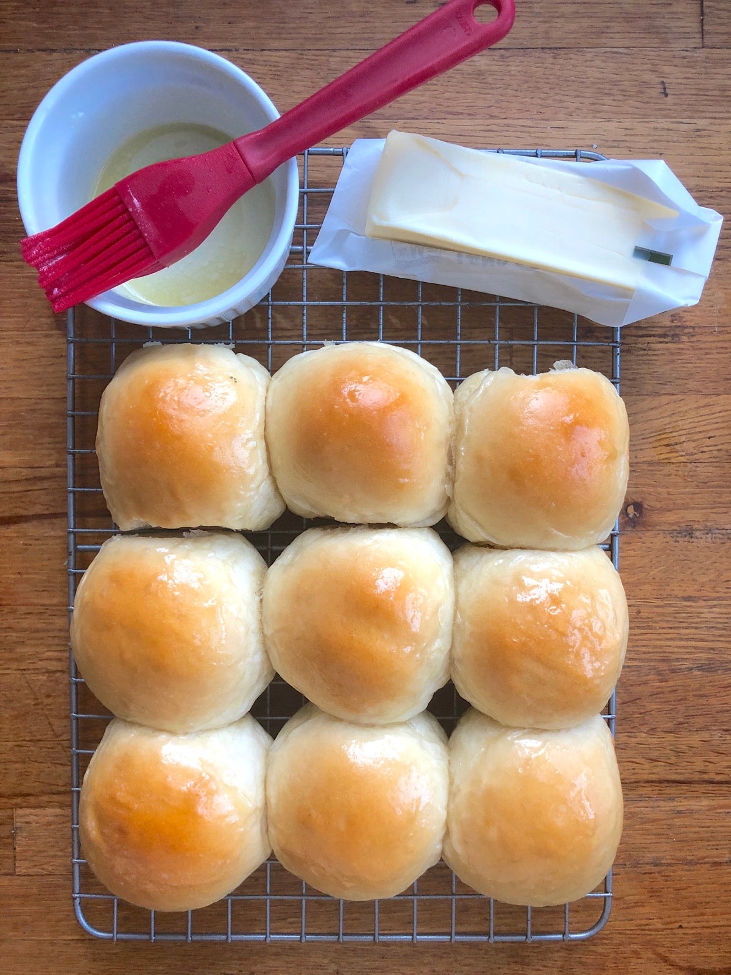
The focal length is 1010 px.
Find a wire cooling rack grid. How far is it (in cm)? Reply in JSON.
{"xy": [91, 524], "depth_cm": 40.7}
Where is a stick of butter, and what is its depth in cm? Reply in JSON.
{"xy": [506, 211], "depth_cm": 37.9}
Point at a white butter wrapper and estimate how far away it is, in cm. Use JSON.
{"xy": [524, 279], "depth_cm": 38.7}
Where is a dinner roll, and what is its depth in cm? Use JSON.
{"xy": [173, 629], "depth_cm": 36.0}
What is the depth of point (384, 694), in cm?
36.0
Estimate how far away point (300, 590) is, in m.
0.36
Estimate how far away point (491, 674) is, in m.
0.36
